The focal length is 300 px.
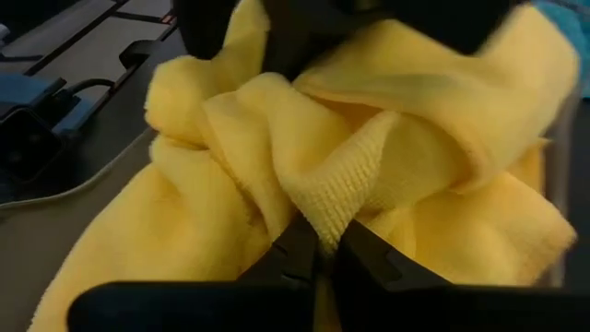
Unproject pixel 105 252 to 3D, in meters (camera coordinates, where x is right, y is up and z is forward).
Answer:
(-0.077, -0.034, 0.118)

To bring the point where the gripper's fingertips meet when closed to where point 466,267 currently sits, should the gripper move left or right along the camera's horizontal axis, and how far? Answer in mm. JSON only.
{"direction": "right", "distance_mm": 50}

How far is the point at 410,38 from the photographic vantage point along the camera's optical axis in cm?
11.9

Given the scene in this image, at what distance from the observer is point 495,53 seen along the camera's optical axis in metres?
0.127

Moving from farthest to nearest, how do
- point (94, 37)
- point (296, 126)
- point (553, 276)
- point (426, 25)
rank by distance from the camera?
point (94, 37) → point (553, 276) → point (296, 126) → point (426, 25)

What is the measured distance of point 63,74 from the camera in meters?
1.532

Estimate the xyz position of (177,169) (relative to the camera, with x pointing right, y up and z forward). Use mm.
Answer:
(-47, -1, 117)

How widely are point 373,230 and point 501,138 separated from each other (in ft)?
0.188

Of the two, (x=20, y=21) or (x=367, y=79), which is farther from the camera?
(x=20, y=21)

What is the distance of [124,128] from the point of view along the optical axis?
0.256m

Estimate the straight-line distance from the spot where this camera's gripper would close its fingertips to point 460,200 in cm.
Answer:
5.5

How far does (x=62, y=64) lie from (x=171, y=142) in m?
1.968

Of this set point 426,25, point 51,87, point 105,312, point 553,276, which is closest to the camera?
point 105,312

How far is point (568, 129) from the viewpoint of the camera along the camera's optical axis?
235 mm

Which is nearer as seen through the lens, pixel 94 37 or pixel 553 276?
pixel 553 276

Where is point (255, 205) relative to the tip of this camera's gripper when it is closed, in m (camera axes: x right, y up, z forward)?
(-0.026, 0.005, 0.000)

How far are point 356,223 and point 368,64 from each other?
63mm

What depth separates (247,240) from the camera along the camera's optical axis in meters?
0.109

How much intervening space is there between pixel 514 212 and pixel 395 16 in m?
0.090

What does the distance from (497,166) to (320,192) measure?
6.9 cm

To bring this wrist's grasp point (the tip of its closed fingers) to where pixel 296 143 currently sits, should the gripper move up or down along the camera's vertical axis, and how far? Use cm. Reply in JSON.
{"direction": "up", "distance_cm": 2.6}

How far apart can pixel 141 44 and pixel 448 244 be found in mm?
347

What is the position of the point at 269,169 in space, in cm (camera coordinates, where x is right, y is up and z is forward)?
(-0.9, -0.1, 10.3)

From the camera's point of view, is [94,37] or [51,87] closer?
[51,87]

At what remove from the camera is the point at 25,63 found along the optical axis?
160.1 cm

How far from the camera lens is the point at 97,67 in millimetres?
1548

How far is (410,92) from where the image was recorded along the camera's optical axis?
10.2 cm
